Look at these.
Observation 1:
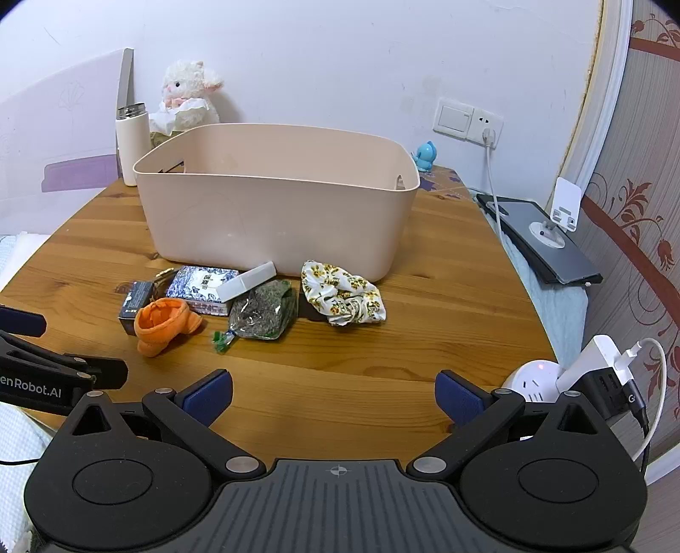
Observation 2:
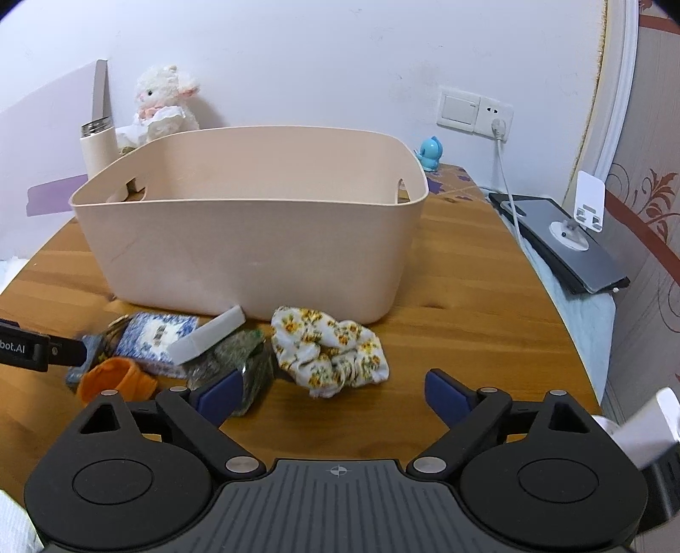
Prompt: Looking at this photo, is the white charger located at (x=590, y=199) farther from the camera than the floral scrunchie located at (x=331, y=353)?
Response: yes

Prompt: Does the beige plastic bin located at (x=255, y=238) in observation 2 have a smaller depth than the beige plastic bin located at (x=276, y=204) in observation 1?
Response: yes

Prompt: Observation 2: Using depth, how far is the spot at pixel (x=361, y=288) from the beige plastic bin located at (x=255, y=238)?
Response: 81 mm

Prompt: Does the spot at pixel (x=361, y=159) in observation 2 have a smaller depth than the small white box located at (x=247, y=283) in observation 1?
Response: no

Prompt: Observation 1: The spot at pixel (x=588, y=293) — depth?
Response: 625 mm

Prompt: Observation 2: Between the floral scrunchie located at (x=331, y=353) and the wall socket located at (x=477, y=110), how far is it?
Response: 623 mm

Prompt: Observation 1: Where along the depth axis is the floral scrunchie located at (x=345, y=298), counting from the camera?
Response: 272 mm

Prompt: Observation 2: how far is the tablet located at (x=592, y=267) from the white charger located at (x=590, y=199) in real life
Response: 129 mm

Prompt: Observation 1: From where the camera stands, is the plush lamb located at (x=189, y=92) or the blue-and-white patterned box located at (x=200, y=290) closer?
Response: the blue-and-white patterned box

